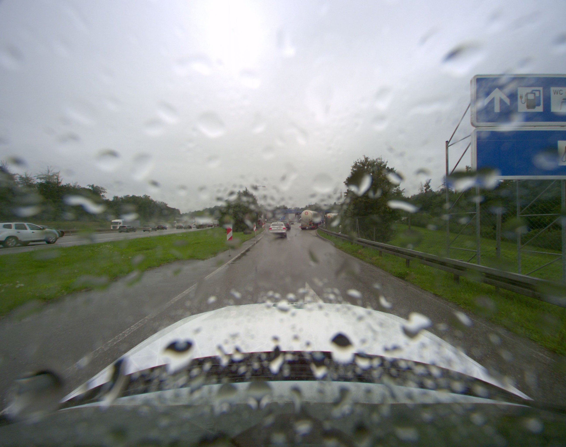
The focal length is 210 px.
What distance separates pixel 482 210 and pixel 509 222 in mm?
13280

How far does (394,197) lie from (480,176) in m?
19.9

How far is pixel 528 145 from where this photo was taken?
5.20 m

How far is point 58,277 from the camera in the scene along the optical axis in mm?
6033

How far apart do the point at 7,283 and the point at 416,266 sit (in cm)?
1173

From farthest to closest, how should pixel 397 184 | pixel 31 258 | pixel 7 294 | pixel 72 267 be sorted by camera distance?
1. pixel 397 184
2. pixel 31 258
3. pixel 72 267
4. pixel 7 294

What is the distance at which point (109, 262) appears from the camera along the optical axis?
837 centimetres

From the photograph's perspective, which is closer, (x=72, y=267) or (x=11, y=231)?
(x=72, y=267)

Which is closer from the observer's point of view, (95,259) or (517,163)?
(517,163)

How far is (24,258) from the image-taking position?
843 centimetres

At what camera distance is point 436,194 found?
18.7 ft

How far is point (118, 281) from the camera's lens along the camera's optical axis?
605 cm

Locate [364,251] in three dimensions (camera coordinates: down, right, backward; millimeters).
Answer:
(1373, 3667, -9974)

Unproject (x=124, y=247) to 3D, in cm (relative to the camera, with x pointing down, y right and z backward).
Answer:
(161, -1059, -1384)

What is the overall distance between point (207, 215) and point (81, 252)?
262 inches

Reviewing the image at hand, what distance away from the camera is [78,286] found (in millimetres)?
4912

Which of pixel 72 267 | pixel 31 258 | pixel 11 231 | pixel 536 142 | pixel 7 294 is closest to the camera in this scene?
pixel 7 294

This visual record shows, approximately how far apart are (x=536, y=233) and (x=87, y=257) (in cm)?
5947

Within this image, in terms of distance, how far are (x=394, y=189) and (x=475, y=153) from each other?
21.3 metres

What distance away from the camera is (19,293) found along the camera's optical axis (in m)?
4.64

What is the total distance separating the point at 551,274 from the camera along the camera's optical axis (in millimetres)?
24405

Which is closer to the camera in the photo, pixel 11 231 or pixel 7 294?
pixel 7 294

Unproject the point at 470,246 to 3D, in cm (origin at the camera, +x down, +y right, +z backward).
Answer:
(467, 3512, -4053)
